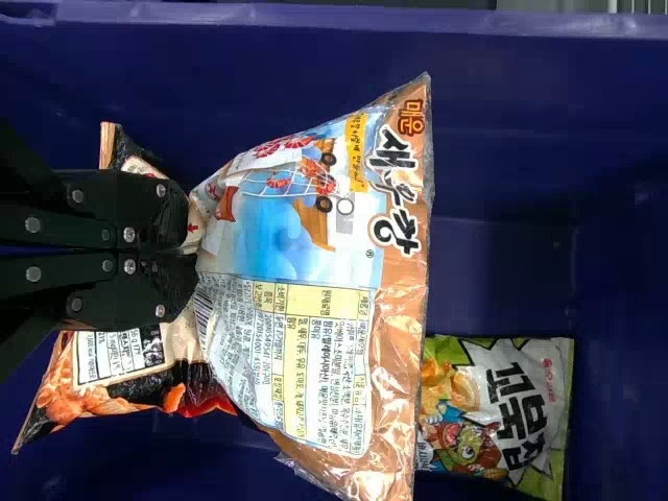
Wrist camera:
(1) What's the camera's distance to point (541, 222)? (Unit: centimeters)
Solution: 26 cm
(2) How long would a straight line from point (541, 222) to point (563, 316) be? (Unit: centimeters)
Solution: 6 cm
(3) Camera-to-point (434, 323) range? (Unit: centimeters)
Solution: 26 cm
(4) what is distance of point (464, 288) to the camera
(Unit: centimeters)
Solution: 26 cm
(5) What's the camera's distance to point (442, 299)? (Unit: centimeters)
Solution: 26 cm
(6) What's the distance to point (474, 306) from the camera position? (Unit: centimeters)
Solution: 26 cm
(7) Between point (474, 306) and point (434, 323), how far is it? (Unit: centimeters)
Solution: 3 cm
